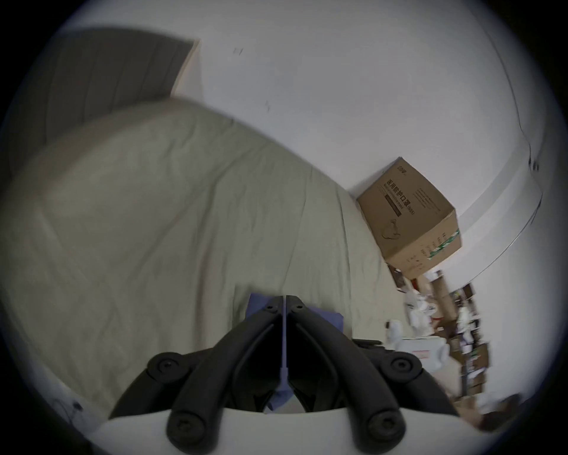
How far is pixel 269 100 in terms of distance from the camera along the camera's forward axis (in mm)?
777

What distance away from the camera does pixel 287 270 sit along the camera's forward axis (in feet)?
1.165

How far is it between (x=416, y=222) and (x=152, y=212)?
1086mm

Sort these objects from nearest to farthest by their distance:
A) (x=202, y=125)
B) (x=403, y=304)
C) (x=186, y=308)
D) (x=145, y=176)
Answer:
1. (x=186, y=308)
2. (x=145, y=176)
3. (x=202, y=125)
4. (x=403, y=304)

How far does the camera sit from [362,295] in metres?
0.477

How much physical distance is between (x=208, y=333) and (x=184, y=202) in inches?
9.60

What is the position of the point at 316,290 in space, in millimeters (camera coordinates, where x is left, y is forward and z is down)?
(-75, 370, 144)

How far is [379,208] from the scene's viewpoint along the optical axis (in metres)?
1.022

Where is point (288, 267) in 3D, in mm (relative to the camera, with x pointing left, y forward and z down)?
(-9, 361, 86)

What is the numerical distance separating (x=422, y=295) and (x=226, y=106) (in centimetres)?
162.6

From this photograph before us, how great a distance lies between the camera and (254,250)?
335 mm

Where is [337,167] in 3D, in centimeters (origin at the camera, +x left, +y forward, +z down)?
(-36.8, 108.3, -42.1)

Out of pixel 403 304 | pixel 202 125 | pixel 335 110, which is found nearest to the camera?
pixel 202 125

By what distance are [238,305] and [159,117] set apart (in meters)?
0.675

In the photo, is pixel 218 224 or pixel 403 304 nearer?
pixel 218 224

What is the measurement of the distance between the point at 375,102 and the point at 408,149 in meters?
0.446

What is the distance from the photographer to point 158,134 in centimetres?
36.0

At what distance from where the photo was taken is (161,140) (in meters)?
0.353

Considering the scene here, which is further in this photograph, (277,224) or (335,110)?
(335,110)

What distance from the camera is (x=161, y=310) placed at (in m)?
0.167

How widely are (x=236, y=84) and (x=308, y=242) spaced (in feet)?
3.083

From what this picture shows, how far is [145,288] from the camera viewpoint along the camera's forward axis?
0.169m

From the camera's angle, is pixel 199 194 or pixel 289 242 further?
pixel 289 242
